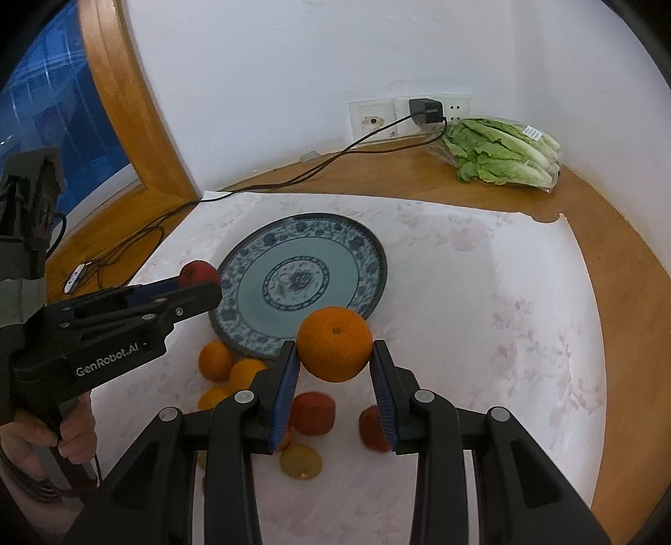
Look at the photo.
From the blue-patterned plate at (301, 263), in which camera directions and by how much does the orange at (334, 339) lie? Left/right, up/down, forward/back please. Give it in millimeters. 33 millimeters right; 42 millimeters down; 159 millimeters back
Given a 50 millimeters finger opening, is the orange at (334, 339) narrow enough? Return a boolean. True
